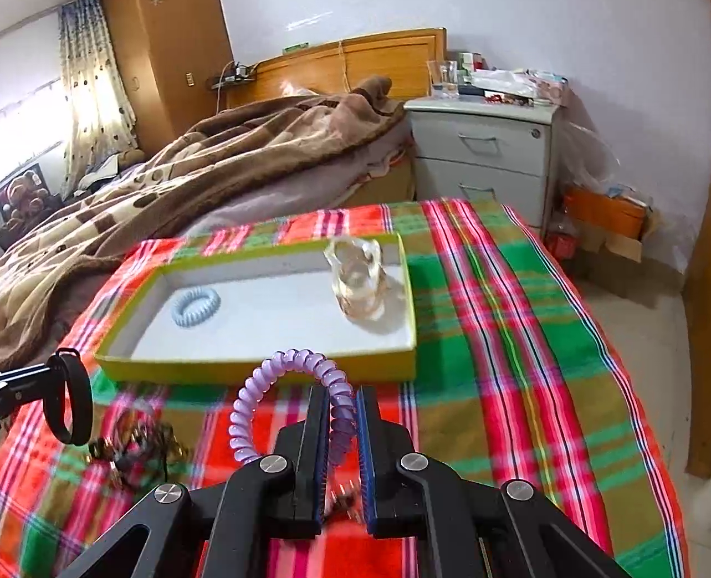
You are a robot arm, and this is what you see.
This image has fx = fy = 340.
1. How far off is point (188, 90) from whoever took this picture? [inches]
64.1 inches
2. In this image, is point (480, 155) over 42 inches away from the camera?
no
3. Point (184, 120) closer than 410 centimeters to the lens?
yes
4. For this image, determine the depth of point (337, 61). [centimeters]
128.0 centimeters
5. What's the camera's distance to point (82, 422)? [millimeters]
146 millimeters
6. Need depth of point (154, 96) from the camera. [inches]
62.0 inches
